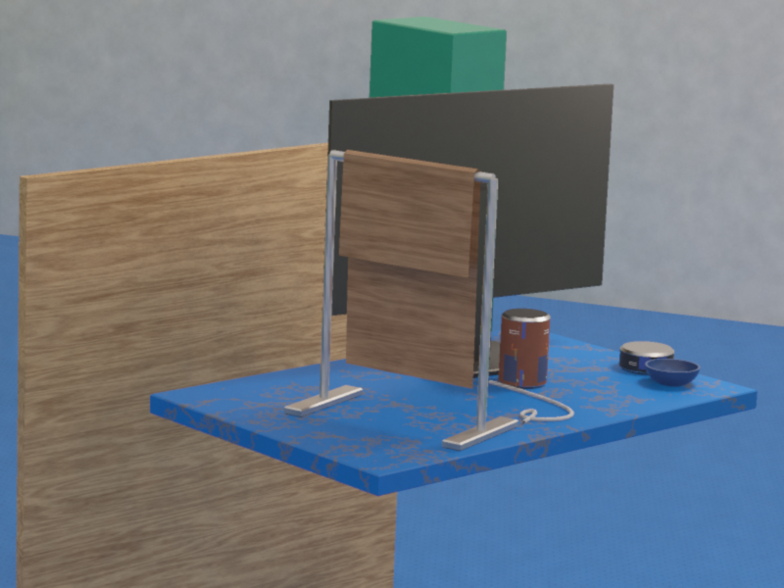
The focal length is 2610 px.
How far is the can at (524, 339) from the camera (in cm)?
396.5
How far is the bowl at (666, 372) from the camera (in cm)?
396.7
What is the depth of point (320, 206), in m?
4.40
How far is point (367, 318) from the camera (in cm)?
375.8
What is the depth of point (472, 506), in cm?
566.8
